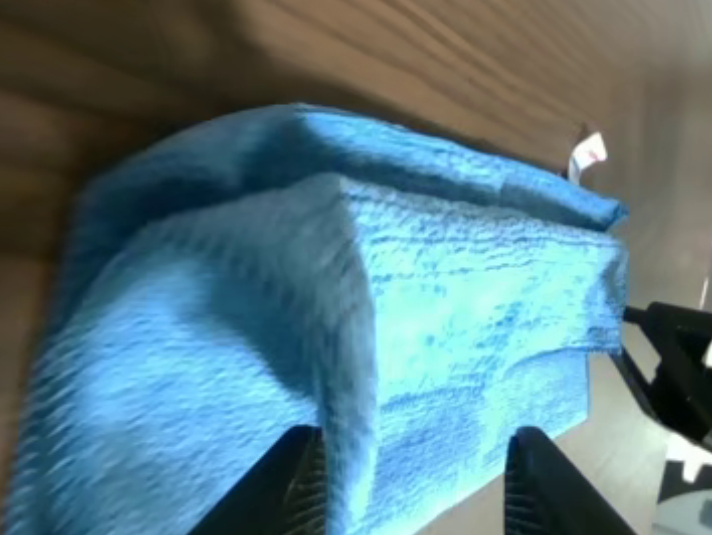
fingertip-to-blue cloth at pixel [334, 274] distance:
35 mm
